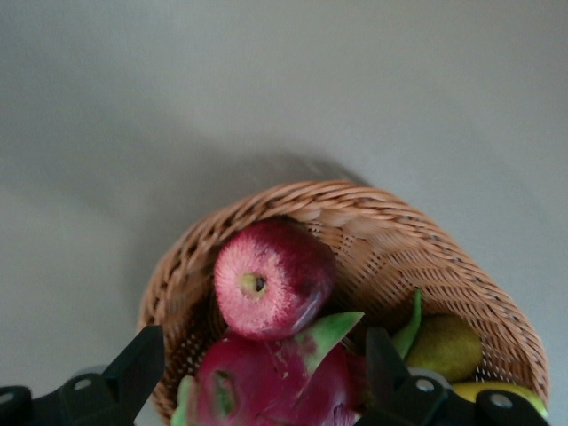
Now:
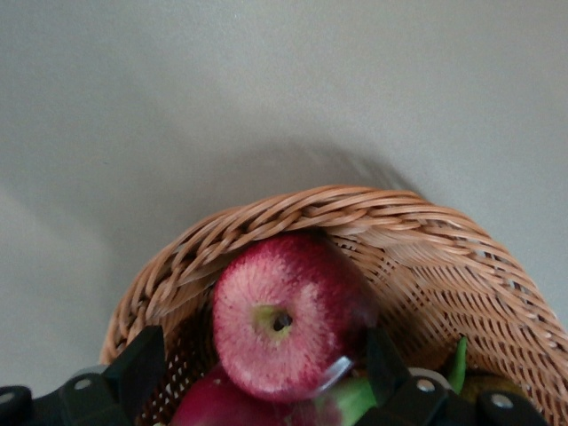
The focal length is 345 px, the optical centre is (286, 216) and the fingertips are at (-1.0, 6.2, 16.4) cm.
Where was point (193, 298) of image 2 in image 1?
[198, 286]
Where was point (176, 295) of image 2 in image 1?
[185, 282]
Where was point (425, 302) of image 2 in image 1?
[382, 265]
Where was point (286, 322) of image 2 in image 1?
[262, 284]
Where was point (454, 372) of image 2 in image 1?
[413, 317]
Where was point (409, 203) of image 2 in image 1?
[342, 188]
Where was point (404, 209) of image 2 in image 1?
[340, 193]
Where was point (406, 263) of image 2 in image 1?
[360, 235]
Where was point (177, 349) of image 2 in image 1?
[193, 329]
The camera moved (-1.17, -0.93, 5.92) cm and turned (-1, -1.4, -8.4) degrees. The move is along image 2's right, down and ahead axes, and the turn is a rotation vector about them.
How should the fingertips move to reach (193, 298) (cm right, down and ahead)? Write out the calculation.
Match in image 1: (198, 286)
Lens distortion: small
Without the rotation = (198, 286) rotated by (1, 1.4, 8.4) degrees = (198, 267)
Parallax in y = 267 − 298 = -31 px
Pixels from centre = 267 − 216 = 51 px
Depth = (focal length × move down − pixels from centre × move ahead) / parallax = (345 × (-0.93) − 51 × 5.92) / (-31) = (-320.85 − 301.92) / (-31) = -622.77 / (-31) = 20.1 cm
Right of the camera = (x − centre x) × depth / focal length = (193 − 286) × 20.1 / 345 = -5.4 cm
Down from the camera = (y − centre y) × depth / focal length = (298 − 216) × 20.1 / 345 = 4.8 cm
From the fingertips = (right, down, depth) − fingertips = (-5.4, 4.8, 20.1) − (-1.0, 6.2, 16.4) = (-4.4, -1.4, 3.7) cm
If I closed now, would that point be between the fingertips? no
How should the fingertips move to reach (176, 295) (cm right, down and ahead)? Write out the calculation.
Match in image 1: (185, 282)
Lens distortion: small
Without the rotation = (185, 282) rotated by (1, 1.4, 8.4) degrees = (186, 261)
Parallax in y = 261 − 295 = -34 px
Pixels from centre = 261 − 216 = 45 px
Depth = (focal length × move down − pixels from centre × move ahead) / parallax = (345 × (-0.93) − 45 × 5.92) / (-34) = (-320.85 − 266.4) / (-34) = -587.25 / (-34) = 17.3 cm
Right of the camera = (x − centre x) × depth / focal length = (176 − 286) × 17.3 / 345 = -5.5 cm
Down from the camera = (y − centre y) × depth / focal length = (295 − 216) × 17.3 / 345 = 4.0 cm
From the fingertips = (right, down, depth) − fingertips = (-5.5, 4.0, 17.3) − (-1.0, 6.2, 16.4) = (-4.5, -2.2, 0.9) cm
If I closed now, would that point be between the fingertips? no
